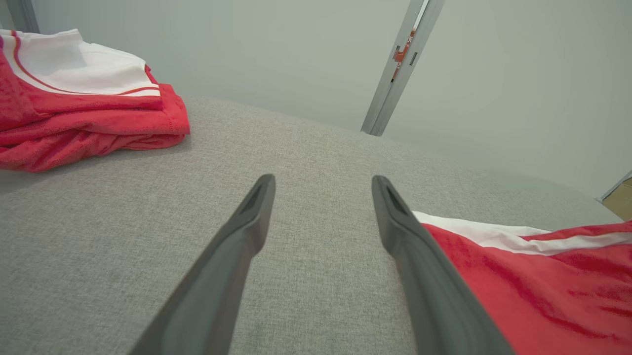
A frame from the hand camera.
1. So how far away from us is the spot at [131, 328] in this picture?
14.4cm
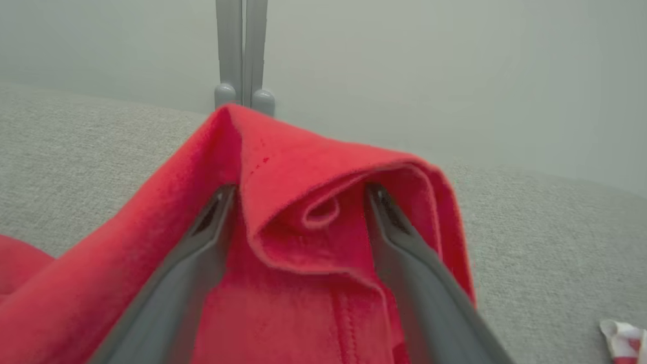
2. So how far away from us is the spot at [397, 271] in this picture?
7.9cm
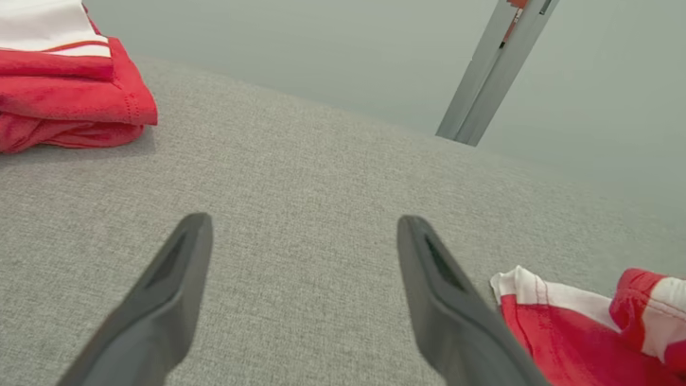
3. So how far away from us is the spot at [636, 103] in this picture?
75.6cm
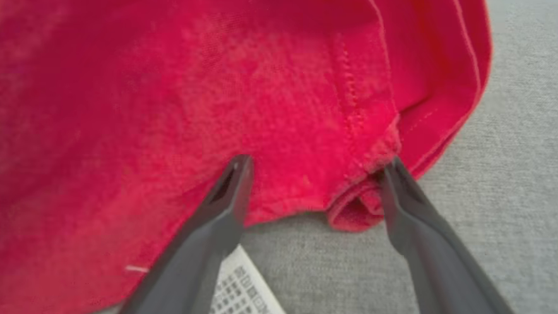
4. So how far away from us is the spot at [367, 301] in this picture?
9.7cm
